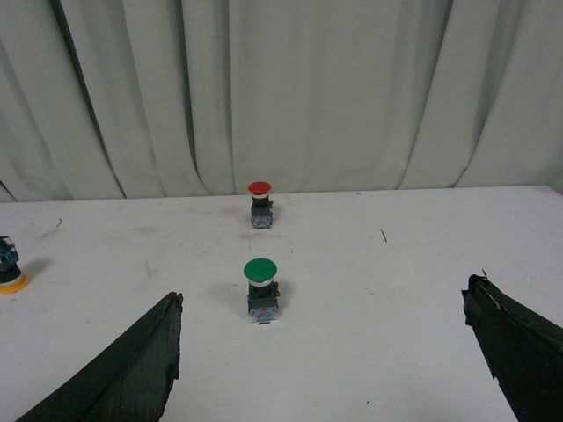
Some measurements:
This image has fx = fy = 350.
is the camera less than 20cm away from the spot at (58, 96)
no
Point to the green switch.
(261, 288)
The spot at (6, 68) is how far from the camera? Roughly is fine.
about 56cm
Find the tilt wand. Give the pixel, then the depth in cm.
I'd need a view that shows the tilt wand, and this one doesn't.
